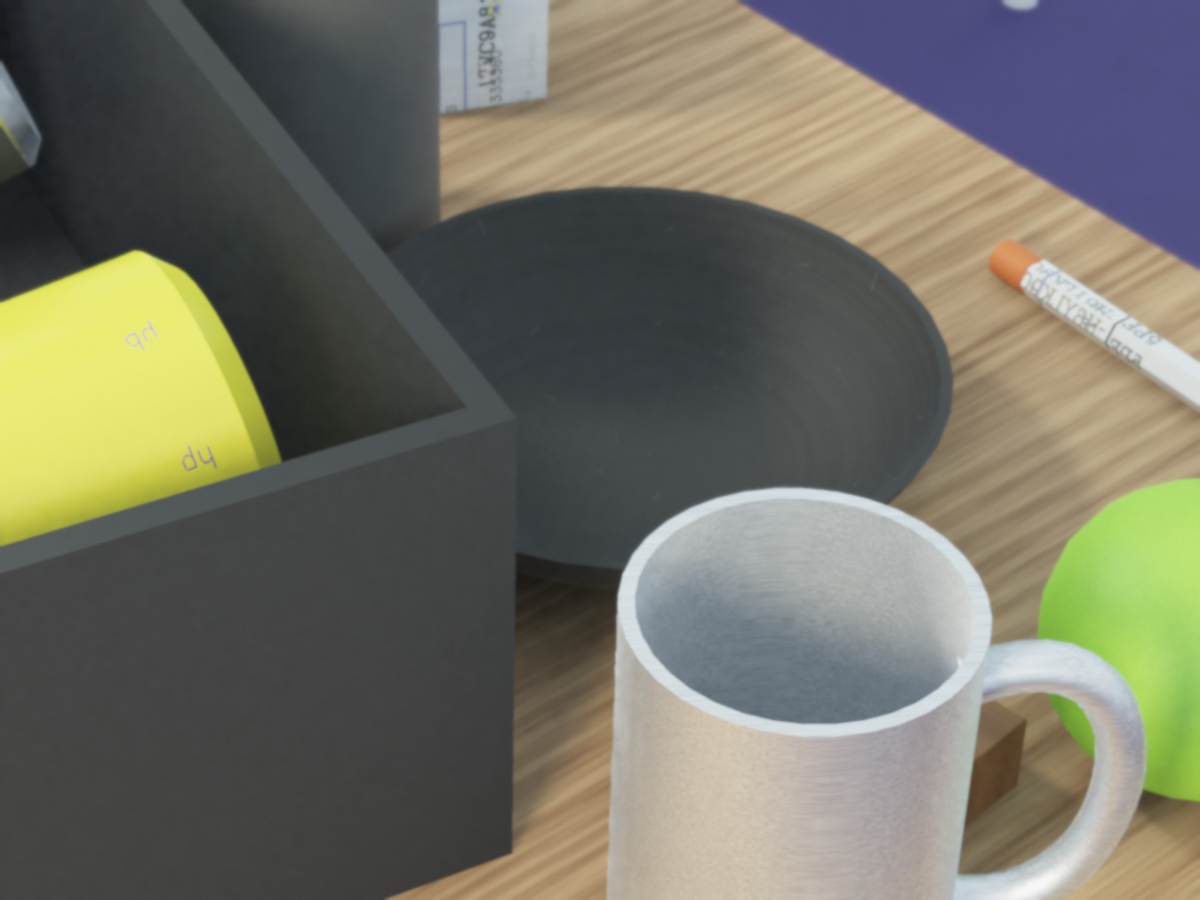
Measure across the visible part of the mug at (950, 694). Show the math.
Actual size ~ 10.1 cm
Endpoints: (615, 694), (1133, 694)
Size in pixels = 1133 - 615 = 518 px
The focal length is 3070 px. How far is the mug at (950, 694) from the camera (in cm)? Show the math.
Distance from the camera = focal length * actual size / size in pixels = 3070 * 10.1 / 518 = 59.9 cm
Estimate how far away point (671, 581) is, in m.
0.592
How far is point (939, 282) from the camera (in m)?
0.837
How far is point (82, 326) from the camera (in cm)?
61.7
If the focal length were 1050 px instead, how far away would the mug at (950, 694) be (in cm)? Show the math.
Distance from the camera = focal length * actual size / size in pixels = 1050 * 10.1 / 518 = 20.5 cm
